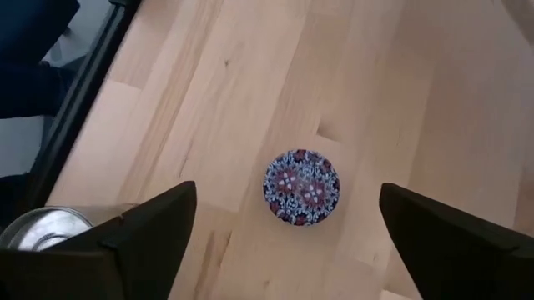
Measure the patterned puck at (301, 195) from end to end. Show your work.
Real size: about 6.0 cm
Edge pixels: (301, 149), (301, 225)
Size in the image = 225 - 149 = 76 px
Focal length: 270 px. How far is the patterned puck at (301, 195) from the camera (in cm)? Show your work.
Distance = focal length * real size / size in the image = 270 * 6.0 / 76 = 21.3 cm
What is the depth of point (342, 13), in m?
0.288
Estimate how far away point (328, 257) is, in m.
0.243
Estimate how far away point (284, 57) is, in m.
0.284
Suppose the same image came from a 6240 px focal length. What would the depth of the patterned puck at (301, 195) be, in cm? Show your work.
Distance = focal length * real size / size in the image = 6240 * 6.0 / 76 = 492.6 cm
